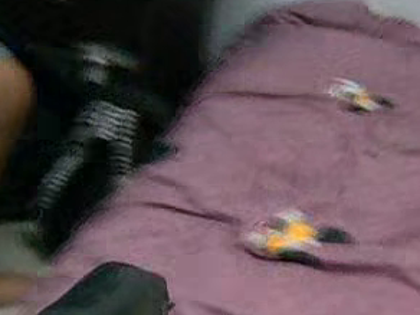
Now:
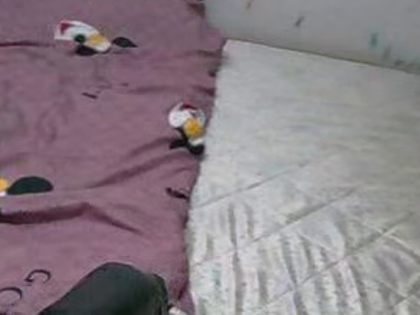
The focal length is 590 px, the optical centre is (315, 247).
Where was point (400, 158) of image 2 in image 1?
out of view
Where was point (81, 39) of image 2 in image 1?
[351, 97]
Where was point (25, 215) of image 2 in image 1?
[336, 264]
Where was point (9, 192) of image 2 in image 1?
[318, 239]
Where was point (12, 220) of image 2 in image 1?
[325, 268]
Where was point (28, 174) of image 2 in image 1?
[331, 224]
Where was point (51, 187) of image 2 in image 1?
[352, 240]
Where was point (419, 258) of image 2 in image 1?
out of view
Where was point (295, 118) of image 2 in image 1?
out of view
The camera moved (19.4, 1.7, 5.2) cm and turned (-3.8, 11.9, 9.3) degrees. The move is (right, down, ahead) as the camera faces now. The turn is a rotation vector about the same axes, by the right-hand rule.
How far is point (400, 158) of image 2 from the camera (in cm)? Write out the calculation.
Match in image 1: out of view, so can't triangulate
Estimated depth ≈ 101.3 cm
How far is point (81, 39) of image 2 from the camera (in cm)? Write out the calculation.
Match in image 1: (351, 97)
Lens distortion: small
With the camera's turn undone = (351, 97) rotated by (3.8, -11.9, -9.3) degrees = (199, 58)
Parallax in x = 199 - 81 = 118 px
Pixels from centre = 199 - 315 = -116 px
Depth = (focal length * move right - pixels from centre * move ahead) / parallax = (590 * 19.4 - (-116) * 5.2) / 118 = (11446 - (-603.2)) / 118 = 12049.2 / 118 = 102.1 cm
